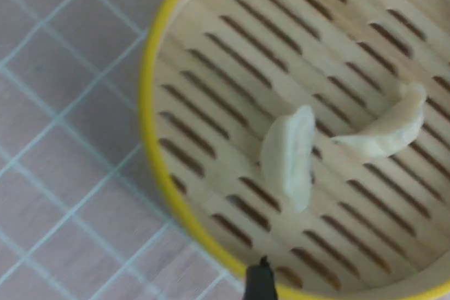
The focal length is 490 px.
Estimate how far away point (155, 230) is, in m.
0.318
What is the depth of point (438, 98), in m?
0.299
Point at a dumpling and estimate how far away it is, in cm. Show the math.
Location: (288, 140)
Edge pixels: (260, 156), (311, 159)
Apparent size = √((311 - 260)² + (159 - 156)²) = 51 px
Physical size ≈ 2.9 cm
Distance from the camera = focal length × physical size / apparent size = 490 × 2.9 / 51 = 27.9 cm
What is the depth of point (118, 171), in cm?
31.7
